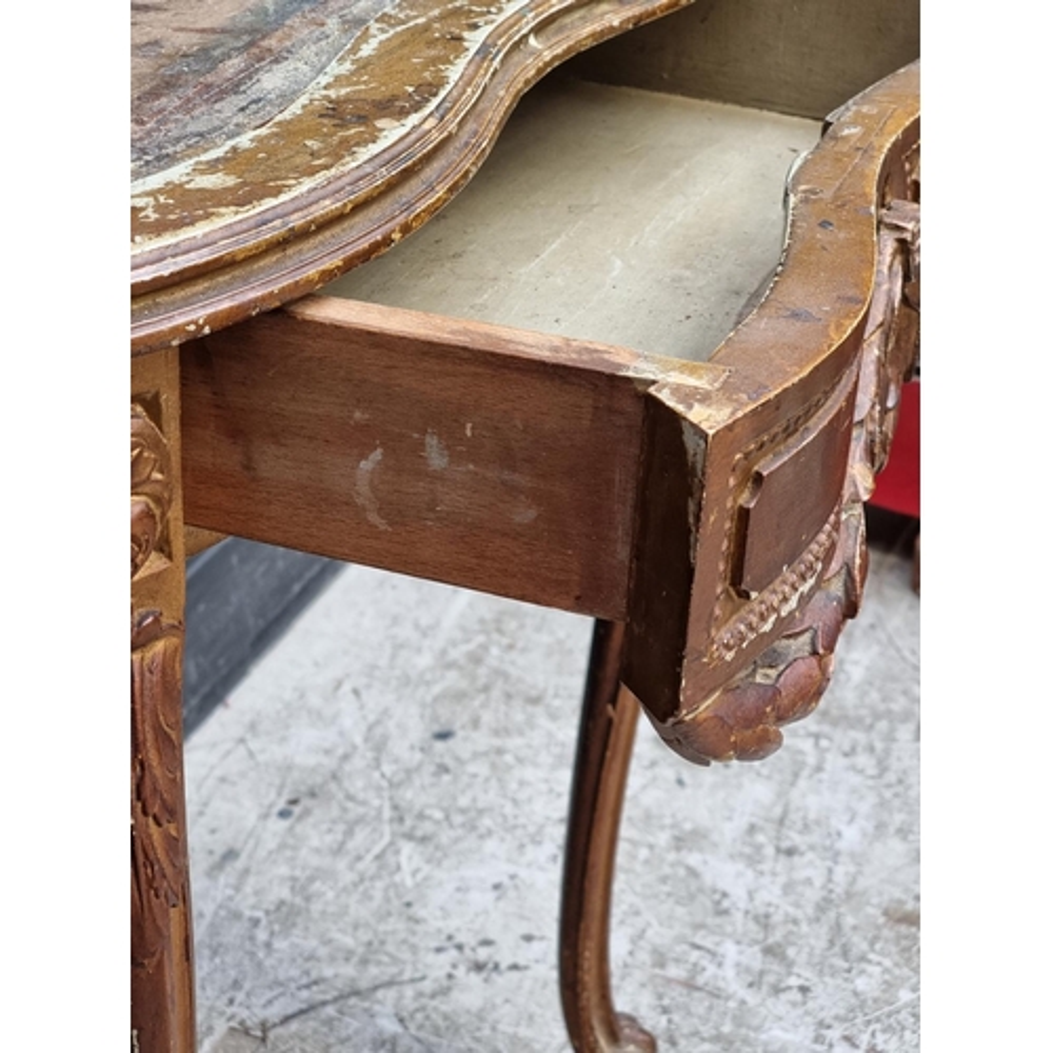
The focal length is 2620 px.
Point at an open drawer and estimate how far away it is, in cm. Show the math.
Pixel: (605, 388)
Endpoints: (188, 483), (915, 319)
Size in pixels = sqrt((915 - 188)^2 + (483 - 319)^2) = 745 px
True size: about 42.0 cm
Distance from the camera = focal length * true size / size in pixels = 2620 * 42.0 / 745 = 147.7 cm
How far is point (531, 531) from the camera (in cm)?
145.0
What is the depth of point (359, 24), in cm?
166.8
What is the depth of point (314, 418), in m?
1.46
